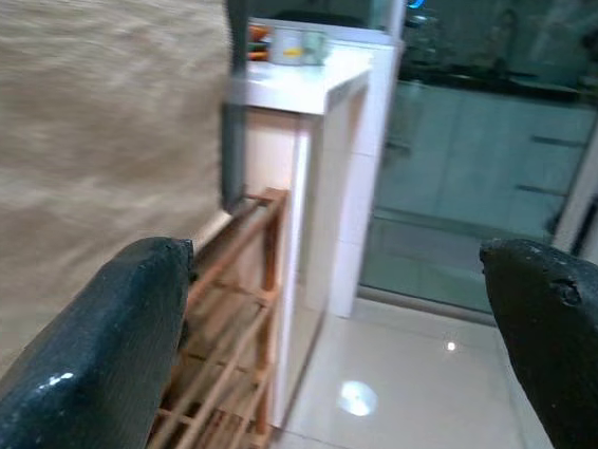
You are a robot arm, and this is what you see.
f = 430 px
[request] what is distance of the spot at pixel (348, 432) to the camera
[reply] 952 millimetres
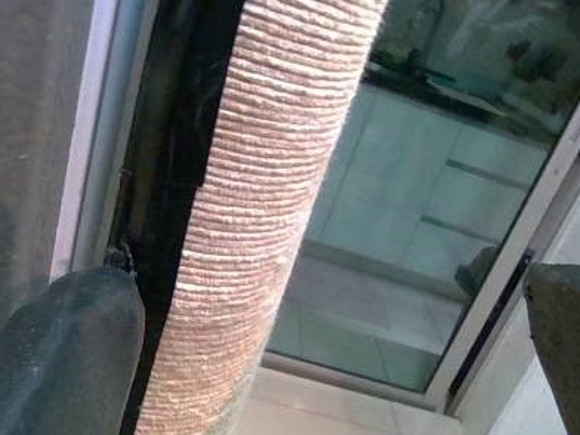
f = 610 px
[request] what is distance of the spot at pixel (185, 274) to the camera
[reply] 101 millimetres
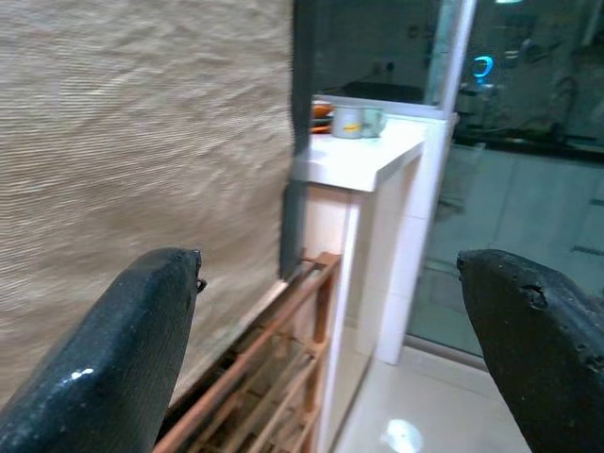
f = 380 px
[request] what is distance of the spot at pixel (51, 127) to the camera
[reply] 183 millimetres
